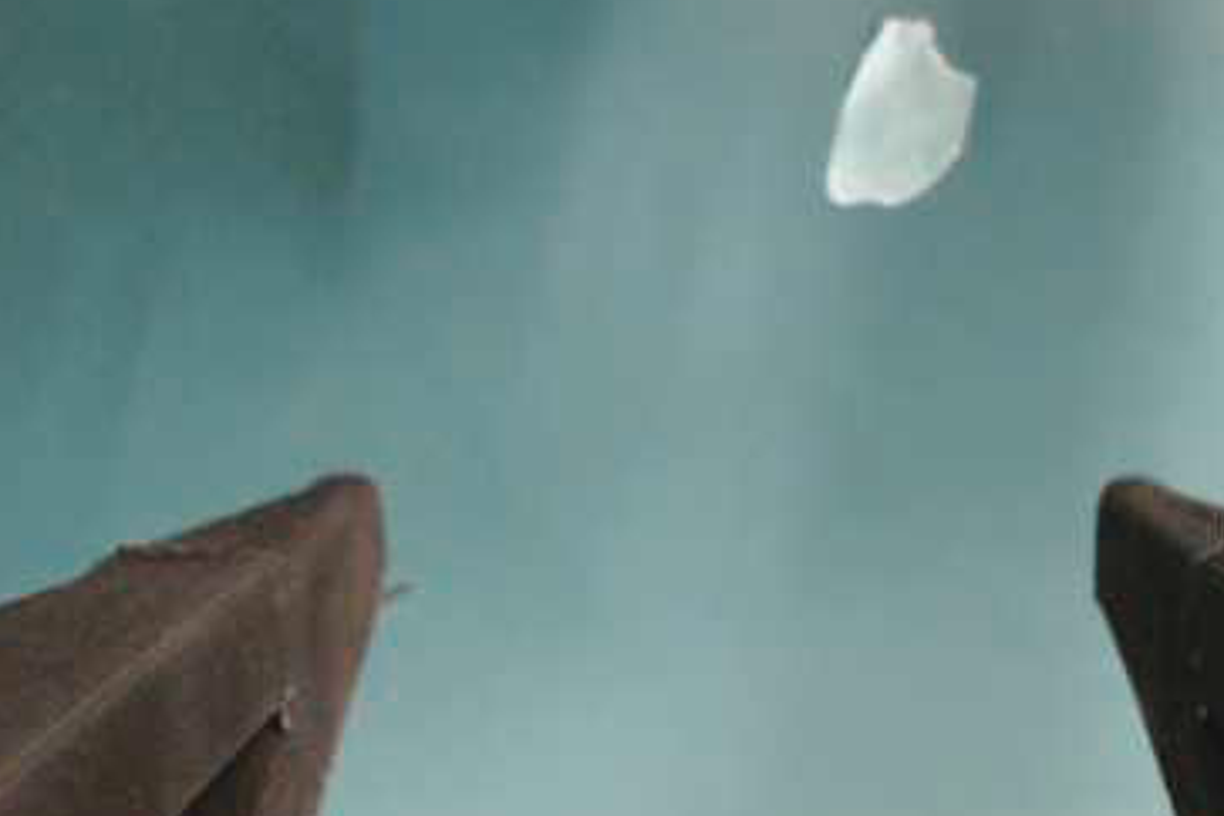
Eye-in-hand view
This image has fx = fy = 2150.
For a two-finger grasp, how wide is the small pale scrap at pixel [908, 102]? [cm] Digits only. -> 1
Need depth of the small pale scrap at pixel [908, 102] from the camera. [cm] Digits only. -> 20
